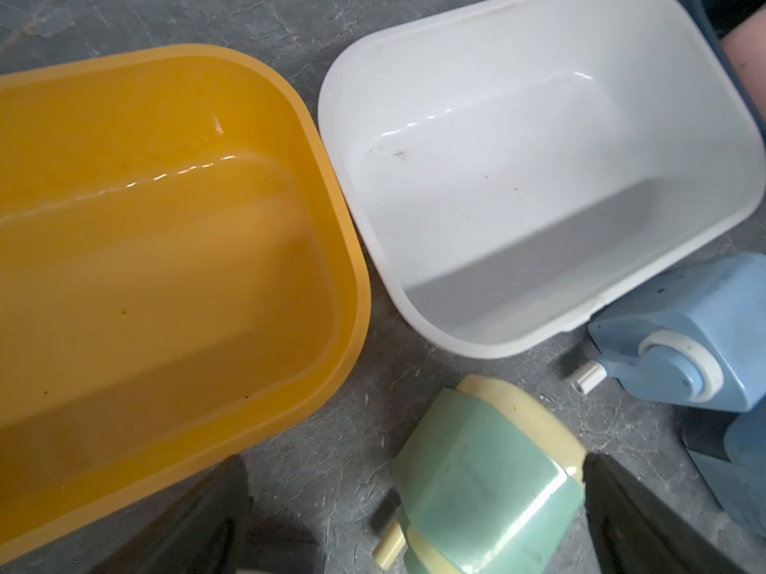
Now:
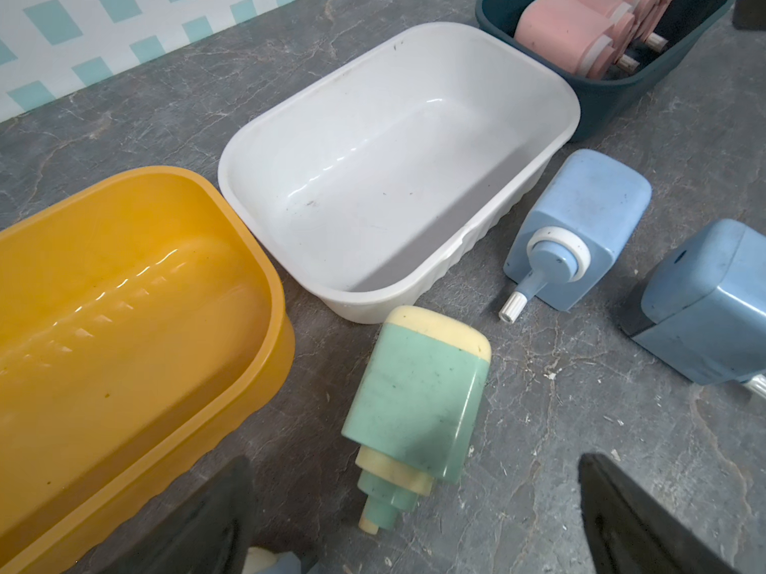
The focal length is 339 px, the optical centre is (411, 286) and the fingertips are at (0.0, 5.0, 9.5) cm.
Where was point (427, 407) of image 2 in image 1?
[515, 530]
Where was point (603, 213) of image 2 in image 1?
[760, 352]
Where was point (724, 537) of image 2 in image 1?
out of view
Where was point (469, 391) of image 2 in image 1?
[564, 526]
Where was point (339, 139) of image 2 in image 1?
[459, 86]
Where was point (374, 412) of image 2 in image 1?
[455, 515]
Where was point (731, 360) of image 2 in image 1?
out of view
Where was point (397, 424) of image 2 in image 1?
[477, 539]
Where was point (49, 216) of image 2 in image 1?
[78, 75]
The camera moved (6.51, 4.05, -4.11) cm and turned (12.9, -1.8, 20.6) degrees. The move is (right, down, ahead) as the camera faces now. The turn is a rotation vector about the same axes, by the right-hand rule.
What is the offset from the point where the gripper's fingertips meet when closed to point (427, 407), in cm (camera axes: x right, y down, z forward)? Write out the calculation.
Match in image 1: (515, 530)
Lens distortion: small
Without the rotation = (515, 530) rotated by (-12.9, 1.8, -20.6) degrees = (663, 602)
Disparity in x = 663 - 427 = 236 px
Pixels from centre = 663 - 411 = 252 px
Depth = (focal length * move right - pixels from centre * move ahead) / disparity = (339 * 6.51 - 252 * (-4.11)) / 236 = (2206.89 - (-1035.72)) / 236 = 3242.61 / 236 = 13.7 cm
Right of the camera: about 0.7 cm
Down from the camera: about 4.6 cm
Offset = (right, down, depth) - fingertips = (0.7, 4.6, 13.7) - (0.0, 5.0, 9.5) = (0.7, -0.4, 4.2) cm
Between the fingers? no
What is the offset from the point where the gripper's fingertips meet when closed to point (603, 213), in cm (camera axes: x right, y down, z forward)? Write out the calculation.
Match in image 1: (760, 352)
Lens distortion: small
Without the rotation = (760, 352) rotated by (-12.9, 1.8, -20.6) degrees = (808, 296)
Disparity in x = 808 - 603 = 205 px
Pixels from centre = 808 - 411 = 397 px
Depth = (focal length * move right - pixels from centre * move ahead) / disparity = (339 * 6.51 - 397 * (-4.11)) / 205 = (2206.89 - (-1631.67)) / 205 = 3838.56 / 205 = 18.7 cm
Right of the camera: about 10.6 cm
Down from the camera: about -3.8 cm
Offset = (right, down, depth) - fingertips = (10.6, -3.8, 18.7) - (0.0, 5.0, 9.5) = (10.6, -8.8, 9.2) cm
Between the fingers? no
